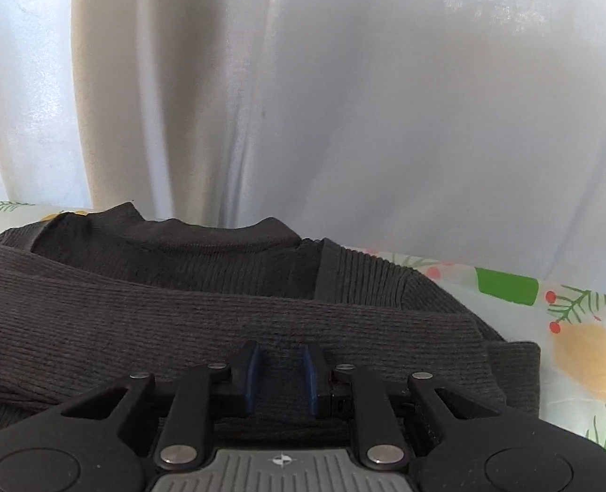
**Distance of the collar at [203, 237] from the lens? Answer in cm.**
Looks like 24.7 cm.

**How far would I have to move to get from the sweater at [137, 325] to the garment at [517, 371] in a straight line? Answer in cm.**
Estimated: 20.4 cm.

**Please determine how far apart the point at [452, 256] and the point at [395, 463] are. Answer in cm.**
Estimated: 30.9 cm.

